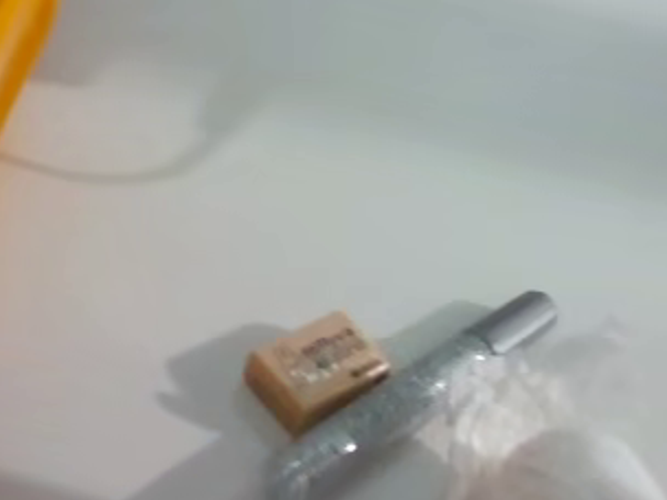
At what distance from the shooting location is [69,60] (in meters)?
0.429

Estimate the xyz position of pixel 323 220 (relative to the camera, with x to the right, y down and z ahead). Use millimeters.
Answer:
(-3, -9, 408)

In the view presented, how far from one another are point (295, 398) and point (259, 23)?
18.2cm

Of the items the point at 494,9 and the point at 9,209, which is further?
the point at 494,9

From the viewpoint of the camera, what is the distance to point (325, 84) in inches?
18.08

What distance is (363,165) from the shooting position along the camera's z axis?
1.420 ft

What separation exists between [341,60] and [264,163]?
71mm

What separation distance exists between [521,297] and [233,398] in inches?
3.80

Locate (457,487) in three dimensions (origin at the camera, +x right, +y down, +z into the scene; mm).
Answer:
(30, 58, 336)

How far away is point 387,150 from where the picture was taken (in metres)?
0.443

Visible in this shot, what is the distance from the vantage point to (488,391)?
0.362m

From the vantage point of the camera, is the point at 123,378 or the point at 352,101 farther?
the point at 352,101

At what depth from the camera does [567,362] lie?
393mm

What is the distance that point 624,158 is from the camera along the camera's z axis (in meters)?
0.478

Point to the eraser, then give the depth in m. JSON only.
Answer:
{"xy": [317, 369], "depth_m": 0.347}

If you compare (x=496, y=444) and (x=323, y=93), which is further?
(x=323, y=93)

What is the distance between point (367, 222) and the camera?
41.3cm

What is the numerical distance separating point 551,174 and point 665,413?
10.0 cm
